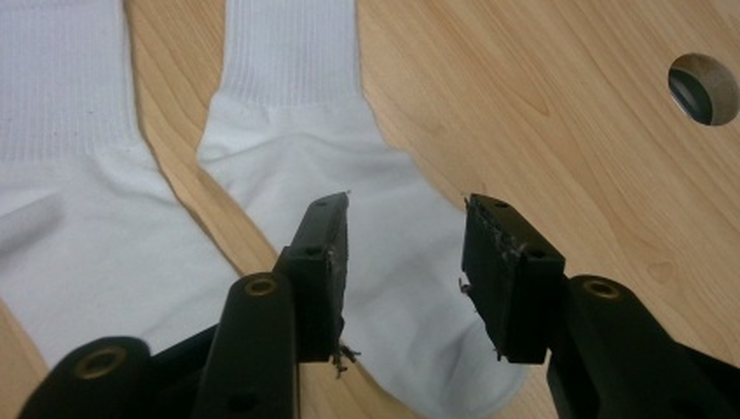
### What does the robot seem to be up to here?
It seems to be getting ready to handle or pick up a sock from the table.

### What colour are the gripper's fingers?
Black

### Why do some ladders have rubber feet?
The rubber grips the ground and helps keep the ladder from slipping.

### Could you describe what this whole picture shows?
Two white socks with ribbed cuffs lie flat on a light wood-grain surface, one of them partly cut off at the left edge. A black two-fingered gripper reaches in from the bottom with its jaws open over one sock. A round hole in the surface is visible near the upper right.

### Need to know the nearer one: point (x=576, y=177) or point (x=107, y=400).
Point (x=107, y=400)

